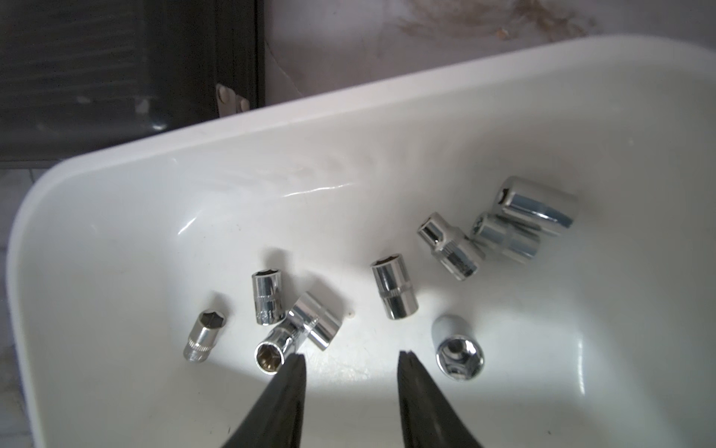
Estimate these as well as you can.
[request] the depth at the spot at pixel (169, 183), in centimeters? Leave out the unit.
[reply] 11.1
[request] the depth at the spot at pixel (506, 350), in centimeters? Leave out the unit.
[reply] 12.1
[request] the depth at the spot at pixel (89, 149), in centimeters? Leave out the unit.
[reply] 9.6
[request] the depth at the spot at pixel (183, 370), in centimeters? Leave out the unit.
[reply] 15.3
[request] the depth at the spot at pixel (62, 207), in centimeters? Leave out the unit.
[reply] 9.5
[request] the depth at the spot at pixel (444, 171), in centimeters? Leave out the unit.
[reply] 11.8
